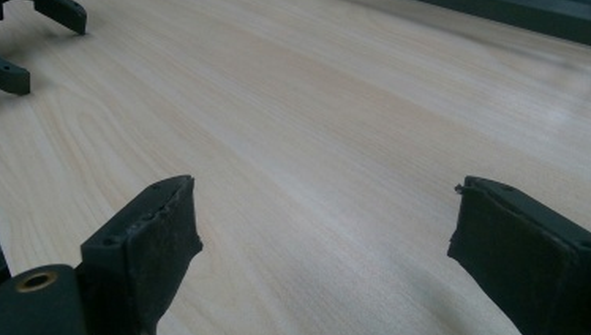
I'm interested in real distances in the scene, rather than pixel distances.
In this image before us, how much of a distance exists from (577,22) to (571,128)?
70mm

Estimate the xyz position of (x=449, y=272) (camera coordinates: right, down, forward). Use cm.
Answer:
(5.5, 3.7, 12.2)

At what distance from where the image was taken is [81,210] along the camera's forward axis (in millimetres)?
167

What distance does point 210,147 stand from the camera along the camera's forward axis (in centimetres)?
18.0

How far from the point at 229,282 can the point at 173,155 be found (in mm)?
81

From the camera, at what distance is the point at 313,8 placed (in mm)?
257

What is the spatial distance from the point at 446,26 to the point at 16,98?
11.80 inches

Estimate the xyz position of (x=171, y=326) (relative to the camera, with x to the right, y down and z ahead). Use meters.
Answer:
(-0.045, 0.058, 0.125)

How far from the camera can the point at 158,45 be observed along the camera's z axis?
0.855 feet

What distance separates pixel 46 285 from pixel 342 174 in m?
0.119

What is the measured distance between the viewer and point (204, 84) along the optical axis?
218 mm

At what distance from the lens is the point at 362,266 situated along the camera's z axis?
12.8cm

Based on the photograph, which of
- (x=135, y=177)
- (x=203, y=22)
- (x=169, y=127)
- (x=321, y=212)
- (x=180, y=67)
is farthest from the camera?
(x=203, y=22)

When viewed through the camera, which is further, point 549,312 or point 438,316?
point 438,316

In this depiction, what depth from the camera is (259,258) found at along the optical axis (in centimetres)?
13.6

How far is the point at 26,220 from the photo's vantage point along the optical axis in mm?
169

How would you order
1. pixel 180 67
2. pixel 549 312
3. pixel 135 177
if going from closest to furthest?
pixel 549 312 < pixel 135 177 < pixel 180 67

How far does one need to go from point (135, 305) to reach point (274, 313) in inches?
2.63

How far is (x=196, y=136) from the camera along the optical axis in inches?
7.39

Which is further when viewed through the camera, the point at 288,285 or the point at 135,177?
the point at 135,177

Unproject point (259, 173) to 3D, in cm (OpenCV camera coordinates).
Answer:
(-1.7, 0.3, 16.4)

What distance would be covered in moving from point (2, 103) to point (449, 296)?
1.000 feet

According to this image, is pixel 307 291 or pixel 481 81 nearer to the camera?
pixel 307 291
